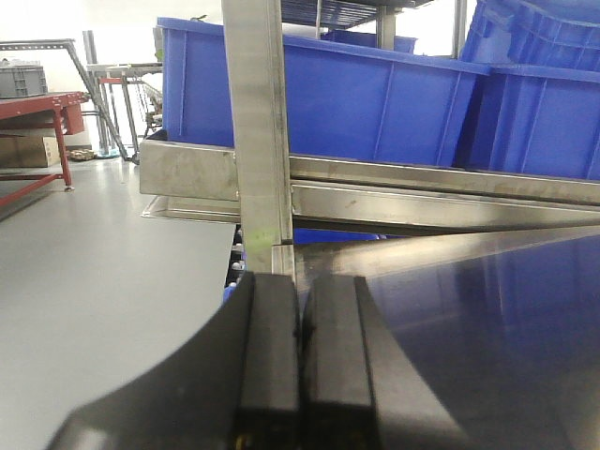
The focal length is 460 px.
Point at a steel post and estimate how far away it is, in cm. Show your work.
Location: (258, 141)
Opposite edges: (235, 140), (287, 136)
Apparent size = sqrt((287 - 235)^2 + (140 - 136)^2) = 52 px
Actual size ≈ 6.0 cm
Distance = focal length * actual size / apparent size = 460 * 6.0 / 52 = 53.1 cm
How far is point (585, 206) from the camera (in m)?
0.62
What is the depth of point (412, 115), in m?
0.68
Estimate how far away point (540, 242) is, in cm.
56.0
